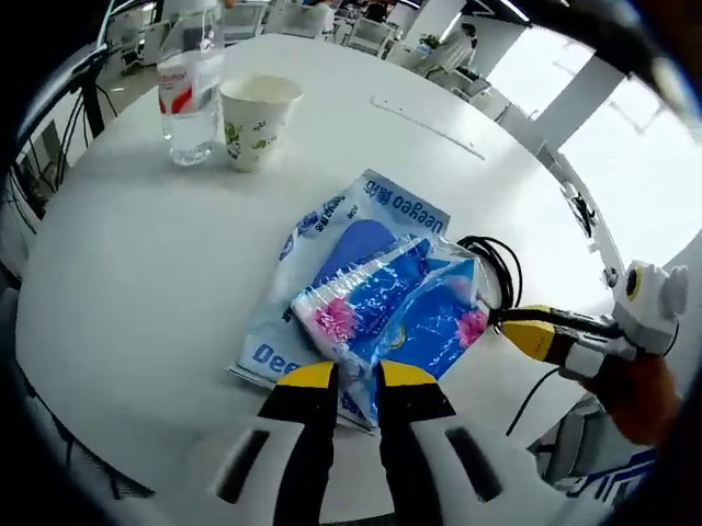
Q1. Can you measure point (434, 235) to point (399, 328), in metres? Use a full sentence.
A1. Going straight from point (434, 235) to point (399, 328) covers 0.120 metres.

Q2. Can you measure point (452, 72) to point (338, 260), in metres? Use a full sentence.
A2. Going straight from point (452, 72) to point (338, 260) covers 3.754 metres.

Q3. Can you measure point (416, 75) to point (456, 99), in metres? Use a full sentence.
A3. Going straight from point (416, 75) to point (456, 99) covers 0.197 metres.

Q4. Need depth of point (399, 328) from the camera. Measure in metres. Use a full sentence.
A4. Point (399, 328) has a depth from the camera of 0.144 metres.

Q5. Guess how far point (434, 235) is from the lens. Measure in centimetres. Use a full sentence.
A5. The camera is separated from point (434, 235) by 22.7 centimetres.

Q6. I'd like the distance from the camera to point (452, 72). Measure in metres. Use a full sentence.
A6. The camera is separated from point (452, 72) by 2.316 metres.

